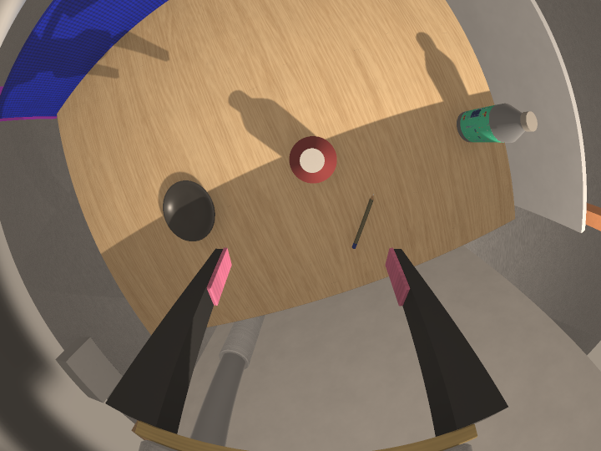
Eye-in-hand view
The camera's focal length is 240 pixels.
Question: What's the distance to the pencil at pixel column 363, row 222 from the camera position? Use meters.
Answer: 0.441 m

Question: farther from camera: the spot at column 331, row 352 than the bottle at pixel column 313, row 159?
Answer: yes

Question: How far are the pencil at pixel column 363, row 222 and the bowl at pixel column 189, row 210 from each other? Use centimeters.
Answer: 36.0 cm

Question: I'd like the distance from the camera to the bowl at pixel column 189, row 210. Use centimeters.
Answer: 46.5 cm

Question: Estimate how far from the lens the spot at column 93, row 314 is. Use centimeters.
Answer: 151.0 cm

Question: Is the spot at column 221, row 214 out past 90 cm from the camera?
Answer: no

